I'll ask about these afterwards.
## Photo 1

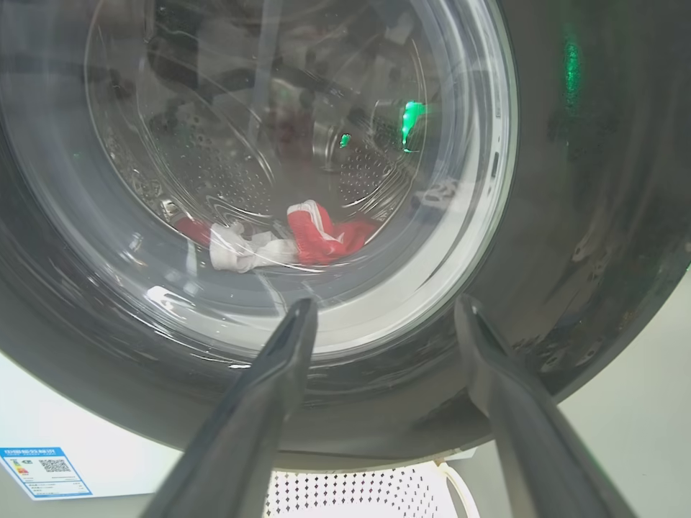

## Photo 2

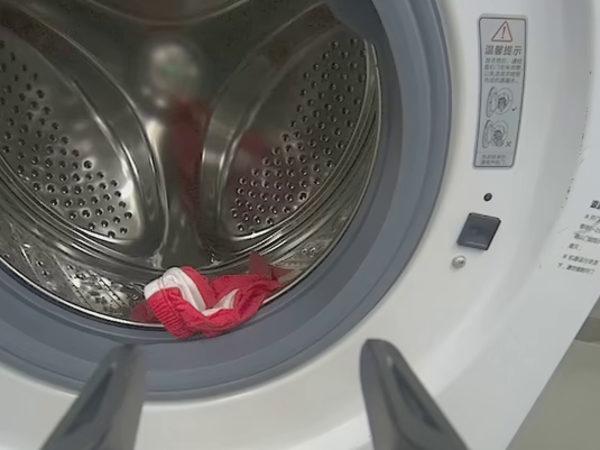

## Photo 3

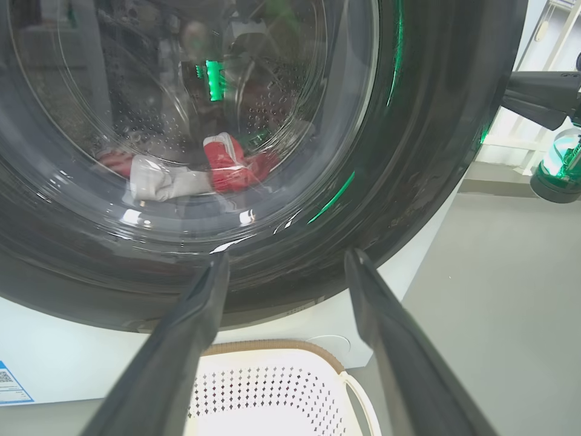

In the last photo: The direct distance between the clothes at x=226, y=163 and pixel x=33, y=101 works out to 19.5 centimeters.
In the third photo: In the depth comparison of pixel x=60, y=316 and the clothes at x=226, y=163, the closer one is pixel x=60, y=316.
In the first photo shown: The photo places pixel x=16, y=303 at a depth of 27.1 centimeters.
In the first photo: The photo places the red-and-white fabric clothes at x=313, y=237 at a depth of 39.4 centimeters.
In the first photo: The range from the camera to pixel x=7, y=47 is 23.7 centimeters.
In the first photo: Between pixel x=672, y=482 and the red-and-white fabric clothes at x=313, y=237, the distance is 74.0 centimeters.
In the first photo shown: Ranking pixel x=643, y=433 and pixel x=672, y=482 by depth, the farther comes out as pixel x=643, y=433.
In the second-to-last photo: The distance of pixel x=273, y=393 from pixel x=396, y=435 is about 32.3 centimeters.
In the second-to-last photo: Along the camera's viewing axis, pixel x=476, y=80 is 32.7 centimeters out.
